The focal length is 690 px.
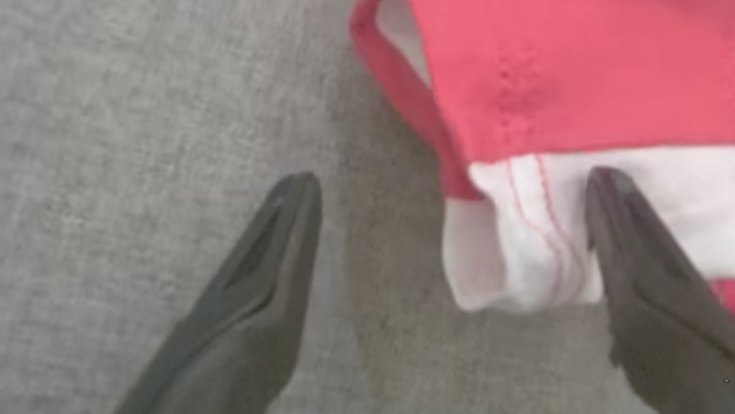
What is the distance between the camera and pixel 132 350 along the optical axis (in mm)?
111

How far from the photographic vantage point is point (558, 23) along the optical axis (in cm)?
10.4

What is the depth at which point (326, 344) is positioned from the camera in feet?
0.410

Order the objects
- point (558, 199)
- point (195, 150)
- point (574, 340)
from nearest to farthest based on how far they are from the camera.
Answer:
point (558, 199)
point (195, 150)
point (574, 340)

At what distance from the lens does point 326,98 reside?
0.436 ft

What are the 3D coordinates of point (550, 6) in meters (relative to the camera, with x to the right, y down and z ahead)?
(0.029, -0.032, 0.104)

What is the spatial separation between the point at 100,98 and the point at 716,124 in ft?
0.329

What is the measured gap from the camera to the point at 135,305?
0.112 metres

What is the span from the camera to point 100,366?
0.109 m

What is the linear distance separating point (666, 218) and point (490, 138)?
3.2 cm

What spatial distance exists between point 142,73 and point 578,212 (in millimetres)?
75

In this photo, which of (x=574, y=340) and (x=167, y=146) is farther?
(x=574, y=340)

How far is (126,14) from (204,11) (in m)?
0.013

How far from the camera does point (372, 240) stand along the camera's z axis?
132 mm

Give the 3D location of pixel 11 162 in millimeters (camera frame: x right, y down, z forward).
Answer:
(-52, -7, 107)

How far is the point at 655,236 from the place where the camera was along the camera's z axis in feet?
0.285

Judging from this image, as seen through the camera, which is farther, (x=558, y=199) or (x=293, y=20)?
(x=293, y=20)

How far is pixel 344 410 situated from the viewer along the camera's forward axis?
125 mm

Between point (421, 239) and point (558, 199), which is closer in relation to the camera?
point (558, 199)

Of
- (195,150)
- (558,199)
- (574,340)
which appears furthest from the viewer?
(574,340)

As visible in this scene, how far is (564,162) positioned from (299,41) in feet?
0.195

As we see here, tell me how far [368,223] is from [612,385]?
0.230ft

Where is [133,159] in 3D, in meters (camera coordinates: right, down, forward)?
(-0.037, -0.008, 0.115)
